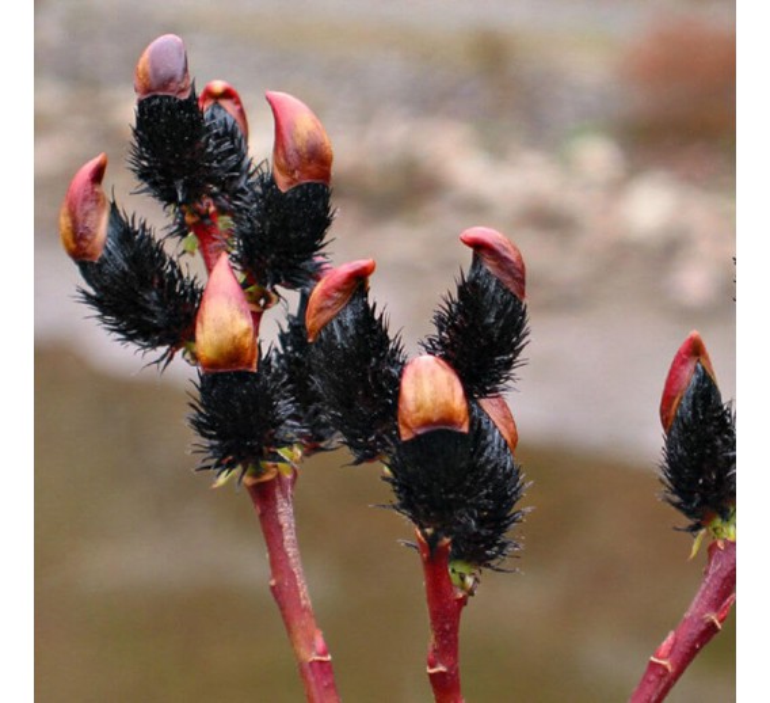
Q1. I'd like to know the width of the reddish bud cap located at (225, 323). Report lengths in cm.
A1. 0.6 cm.

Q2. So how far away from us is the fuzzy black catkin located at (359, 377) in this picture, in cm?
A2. 18.7 cm.

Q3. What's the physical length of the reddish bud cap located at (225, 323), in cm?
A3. 1.2 cm.

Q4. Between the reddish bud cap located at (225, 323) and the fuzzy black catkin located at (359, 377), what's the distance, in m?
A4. 0.015 m.

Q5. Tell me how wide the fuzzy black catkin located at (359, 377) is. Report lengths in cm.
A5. 0.9 cm.

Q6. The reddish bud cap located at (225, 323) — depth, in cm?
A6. 19.0 cm.

